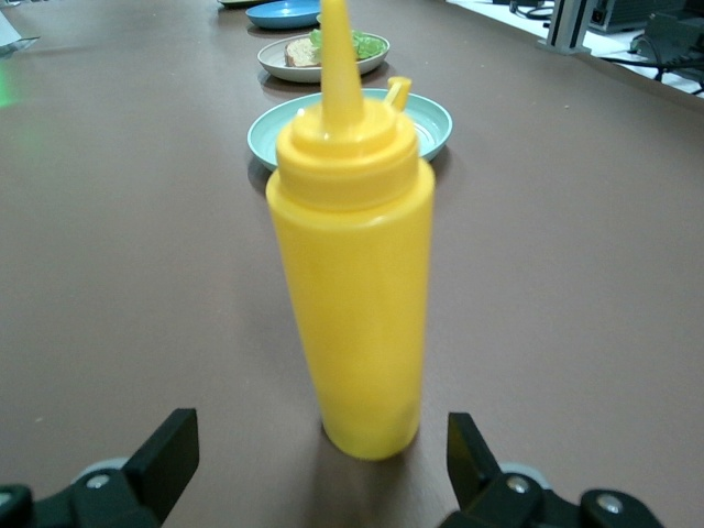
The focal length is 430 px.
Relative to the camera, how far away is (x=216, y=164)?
429 mm

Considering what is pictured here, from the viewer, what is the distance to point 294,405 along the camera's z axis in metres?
0.219

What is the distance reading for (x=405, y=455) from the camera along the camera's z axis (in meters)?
0.196

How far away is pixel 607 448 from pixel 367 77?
0.552 meters

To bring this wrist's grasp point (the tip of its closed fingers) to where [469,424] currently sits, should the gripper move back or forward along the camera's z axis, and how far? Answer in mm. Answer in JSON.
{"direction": "back", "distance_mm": 28}

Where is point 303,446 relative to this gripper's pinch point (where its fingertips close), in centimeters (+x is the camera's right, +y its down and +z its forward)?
(-1.4, 2.6, 3.8)

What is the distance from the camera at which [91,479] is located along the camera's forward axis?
4.11 inches

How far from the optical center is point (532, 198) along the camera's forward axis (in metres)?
0.347

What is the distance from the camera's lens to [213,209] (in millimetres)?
366

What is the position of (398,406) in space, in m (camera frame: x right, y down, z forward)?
(0.017, 0.056, 0.168)

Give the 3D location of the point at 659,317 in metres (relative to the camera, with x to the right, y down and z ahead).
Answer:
(0.178, 0.030, 0.247)

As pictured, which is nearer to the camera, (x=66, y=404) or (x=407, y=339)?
(x=407, y=339)

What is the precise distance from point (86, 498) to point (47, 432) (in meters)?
0.153

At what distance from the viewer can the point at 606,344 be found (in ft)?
0.769

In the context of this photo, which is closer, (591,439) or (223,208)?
(591,439)

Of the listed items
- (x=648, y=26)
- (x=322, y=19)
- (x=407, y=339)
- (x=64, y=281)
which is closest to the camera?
(x=322, y=19)

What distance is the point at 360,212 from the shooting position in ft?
0.342

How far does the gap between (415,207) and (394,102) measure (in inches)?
2.52

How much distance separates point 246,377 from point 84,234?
0.219 meters

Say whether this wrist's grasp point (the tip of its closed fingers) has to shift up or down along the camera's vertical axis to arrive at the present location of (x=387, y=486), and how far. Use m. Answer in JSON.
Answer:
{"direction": "down", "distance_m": 0.037}

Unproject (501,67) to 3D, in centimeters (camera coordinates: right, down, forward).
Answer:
(21.0, -28.5, 60.6)

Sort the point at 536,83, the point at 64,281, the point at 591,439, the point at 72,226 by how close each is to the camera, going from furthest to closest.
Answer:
the point at 536,83, the point at 72,226, the point at 64,281, the point at 591,439

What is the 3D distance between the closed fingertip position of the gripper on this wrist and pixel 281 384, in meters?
0.072

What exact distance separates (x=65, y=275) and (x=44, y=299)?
0.025 metres

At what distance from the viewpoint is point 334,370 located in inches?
5.92

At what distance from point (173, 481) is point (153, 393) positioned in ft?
0.373
